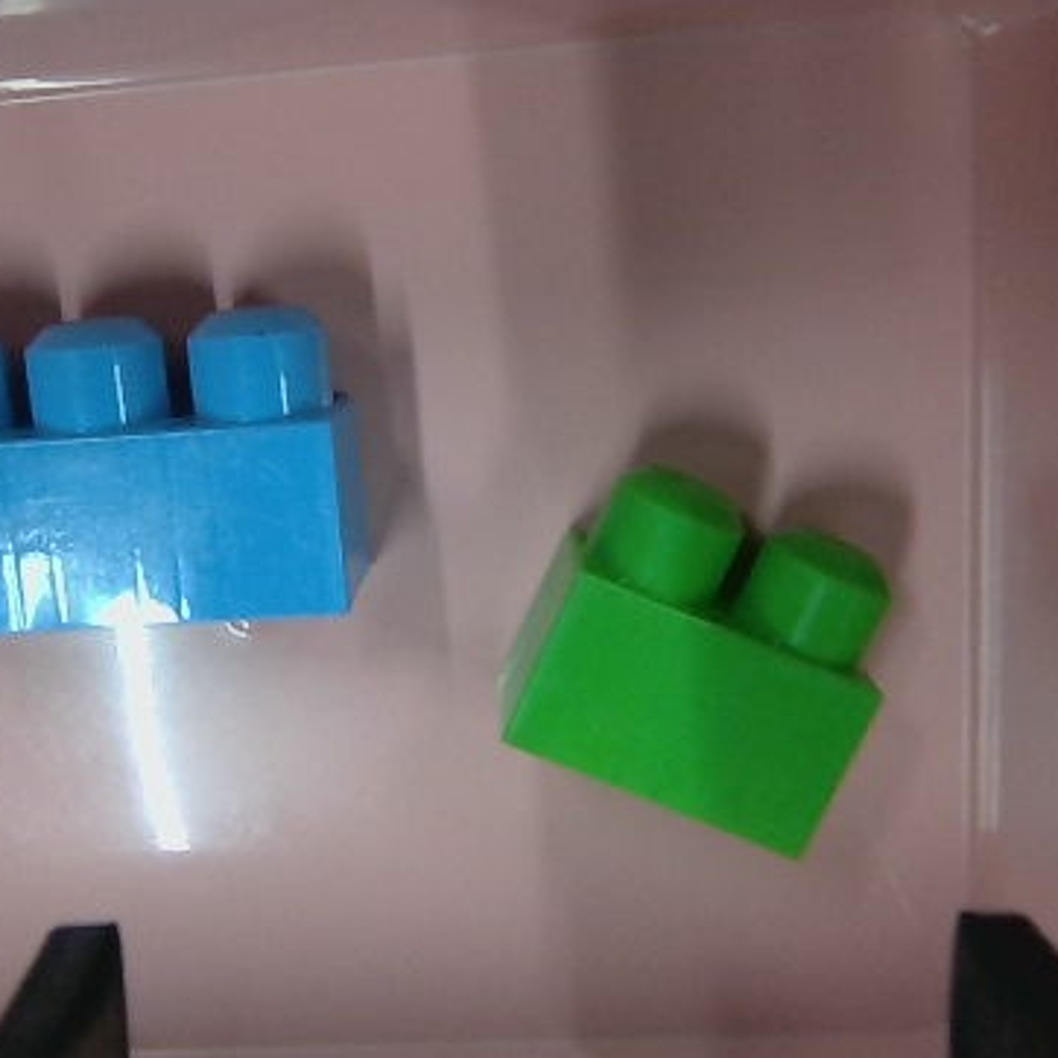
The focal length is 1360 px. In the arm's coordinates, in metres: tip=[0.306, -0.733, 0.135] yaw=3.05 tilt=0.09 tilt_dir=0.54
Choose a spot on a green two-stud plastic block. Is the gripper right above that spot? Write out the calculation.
Green two-stud plastic block: pixel (688, 676)
Spot straight below the gripper: (536, 686)
Error right in the image: about 0.028 m
Error up in the image: about 0.002 m
Image right, in the arm's axes = (cos(yaw), sin(yaw)) = (cos(3.05), sin(3.05)) = (-0.996, 0.091)
Image up, in the arm's axes = (-sin(yaw), cos(yaw)) = (-0.091, -0.996)
Move = error right * image right + error up * image up = 0.028 * (-0.996, 0.091) + 0.002 * (-0.091, -0.996) = (-0.028, 0.001) m
New position = tip + move = (0.306, -0.733) + (-0.028, 0.001) = (0.278, -0.732) m
Length of the move = sqrt((-0.028)^2 + 0.001^2) = 0.028 m
Lined up (within 0.02 m)? 0.028 >= 0.02, so no
